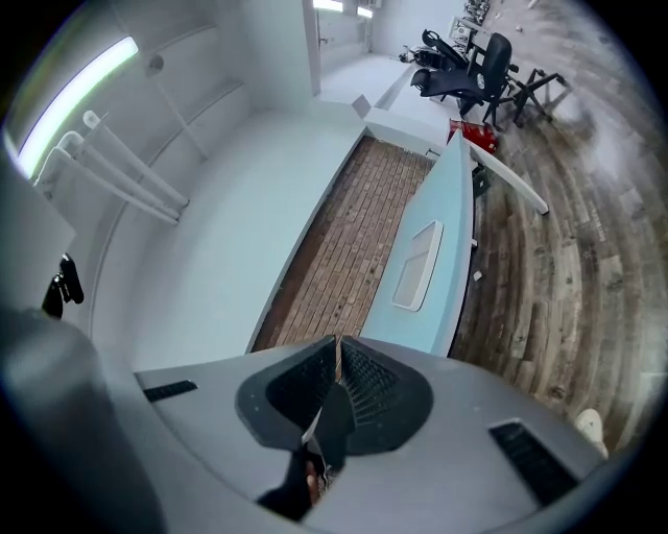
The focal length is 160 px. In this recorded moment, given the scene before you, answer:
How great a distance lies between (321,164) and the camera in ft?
4.30

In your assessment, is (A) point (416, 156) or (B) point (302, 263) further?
(A) point (416, 156)

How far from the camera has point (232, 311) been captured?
1.02 m

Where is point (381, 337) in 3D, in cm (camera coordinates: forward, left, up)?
(65.8, -20.6, -33.1)

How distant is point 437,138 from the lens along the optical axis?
1.32 meters

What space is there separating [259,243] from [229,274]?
343mm

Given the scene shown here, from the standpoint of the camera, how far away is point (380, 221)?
1311 mm

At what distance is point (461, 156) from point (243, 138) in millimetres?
2252

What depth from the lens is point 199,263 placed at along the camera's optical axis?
1107 millimetres

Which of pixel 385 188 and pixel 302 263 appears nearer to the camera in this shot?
pixel 302 263

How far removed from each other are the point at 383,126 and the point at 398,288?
5.975ft

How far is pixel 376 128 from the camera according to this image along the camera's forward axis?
4.769 feet

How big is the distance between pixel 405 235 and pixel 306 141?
55.88 inches

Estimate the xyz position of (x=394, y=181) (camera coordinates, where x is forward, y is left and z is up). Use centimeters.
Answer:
(141.2, -57.9, 82.2)

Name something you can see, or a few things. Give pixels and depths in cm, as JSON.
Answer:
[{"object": "table", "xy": [451, 261], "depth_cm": 37.6}]

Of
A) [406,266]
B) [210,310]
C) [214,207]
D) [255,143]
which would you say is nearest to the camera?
[406,266]

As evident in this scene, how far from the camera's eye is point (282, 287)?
3.940 ft

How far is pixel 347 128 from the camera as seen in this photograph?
1441mm
